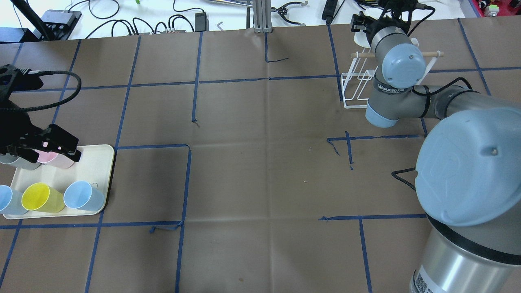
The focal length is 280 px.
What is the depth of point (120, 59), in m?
1.053
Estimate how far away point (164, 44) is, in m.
1.086
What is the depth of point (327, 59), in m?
1.000
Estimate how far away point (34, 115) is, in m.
0.985
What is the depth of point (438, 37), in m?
1.012
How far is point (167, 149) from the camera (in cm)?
89.5
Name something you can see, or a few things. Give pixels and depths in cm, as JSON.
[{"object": "aluminium frame post", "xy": [261, 8], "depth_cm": 97.0}, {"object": "black power adapter", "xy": [202, 22], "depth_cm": 120.5}]
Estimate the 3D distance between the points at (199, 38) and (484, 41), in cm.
102.1
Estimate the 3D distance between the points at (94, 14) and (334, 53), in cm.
109.1
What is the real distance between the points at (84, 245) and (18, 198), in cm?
21.7
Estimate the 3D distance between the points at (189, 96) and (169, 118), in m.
0.101
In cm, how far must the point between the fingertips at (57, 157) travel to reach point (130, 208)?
30.1
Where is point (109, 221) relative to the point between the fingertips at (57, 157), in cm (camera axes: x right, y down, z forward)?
-2.5, 19.2, 23.9
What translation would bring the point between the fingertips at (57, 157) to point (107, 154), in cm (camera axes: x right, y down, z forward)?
-7.9, 0.5, 32.9
